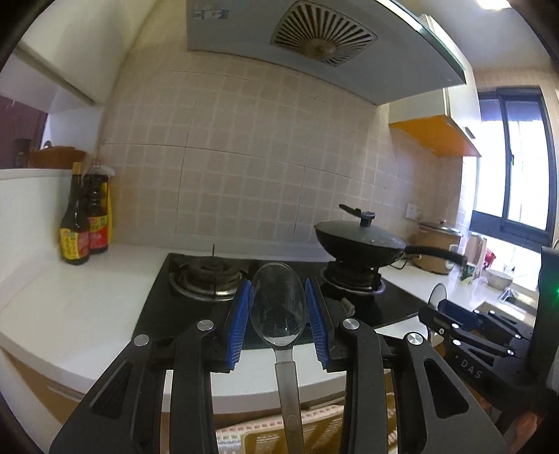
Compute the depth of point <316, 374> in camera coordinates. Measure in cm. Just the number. 26.0
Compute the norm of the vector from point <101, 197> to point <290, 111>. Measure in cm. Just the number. 73.2
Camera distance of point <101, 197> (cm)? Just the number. 48.7
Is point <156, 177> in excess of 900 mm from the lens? no
